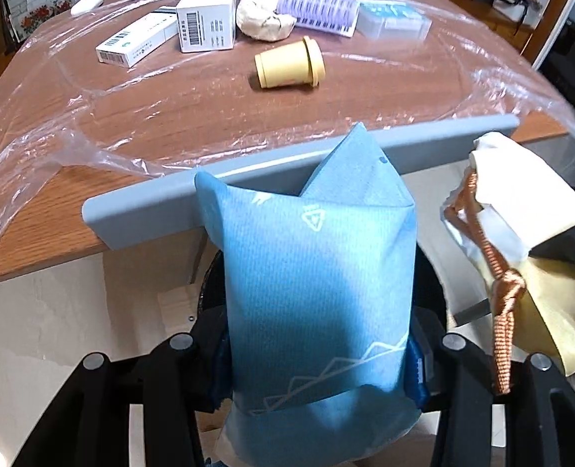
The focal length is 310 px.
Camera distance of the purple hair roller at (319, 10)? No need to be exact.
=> Close to 21cm.
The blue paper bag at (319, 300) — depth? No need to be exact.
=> Its depth is about 8cm.
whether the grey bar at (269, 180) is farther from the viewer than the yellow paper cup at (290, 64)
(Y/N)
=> N
